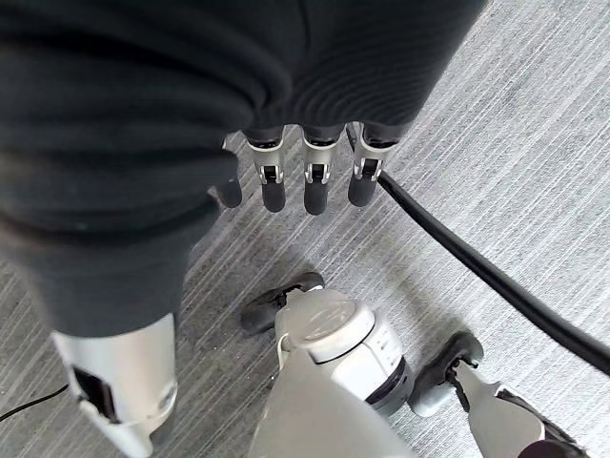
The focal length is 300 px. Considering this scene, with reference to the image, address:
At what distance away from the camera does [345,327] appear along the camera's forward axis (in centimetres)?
23.1

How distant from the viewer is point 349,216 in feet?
1.681

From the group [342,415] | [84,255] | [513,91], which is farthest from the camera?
[513,91]

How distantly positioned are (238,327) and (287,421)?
0.395 meters

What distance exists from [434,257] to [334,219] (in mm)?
185

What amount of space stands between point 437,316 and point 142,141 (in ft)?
1.899

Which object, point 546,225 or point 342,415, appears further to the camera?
point 546,225

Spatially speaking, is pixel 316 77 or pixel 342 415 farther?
pixel 342 415

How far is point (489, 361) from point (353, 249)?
32.0 cm

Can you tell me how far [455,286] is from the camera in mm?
524

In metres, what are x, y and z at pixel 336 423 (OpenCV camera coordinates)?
(0.022, 0.083, 0.140)

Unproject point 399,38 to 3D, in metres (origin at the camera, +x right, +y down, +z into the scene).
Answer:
(0.023, -0.043, 0.062)

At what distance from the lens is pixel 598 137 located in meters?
0.490

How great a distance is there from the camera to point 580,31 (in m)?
0.469

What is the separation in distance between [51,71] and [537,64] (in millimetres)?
677

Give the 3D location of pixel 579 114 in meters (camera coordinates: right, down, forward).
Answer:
(0.478, -0.217, 0.487)

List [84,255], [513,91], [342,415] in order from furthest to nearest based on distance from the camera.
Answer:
[513,91], [342,415], [84,255]

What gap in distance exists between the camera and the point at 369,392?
0.229 meters

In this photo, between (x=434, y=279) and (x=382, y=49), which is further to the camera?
(x=434, y=279)

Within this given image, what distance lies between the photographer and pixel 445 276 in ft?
1.714

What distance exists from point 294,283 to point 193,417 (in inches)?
12.45

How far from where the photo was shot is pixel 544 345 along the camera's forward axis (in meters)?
0.532

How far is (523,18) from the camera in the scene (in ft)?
1.554
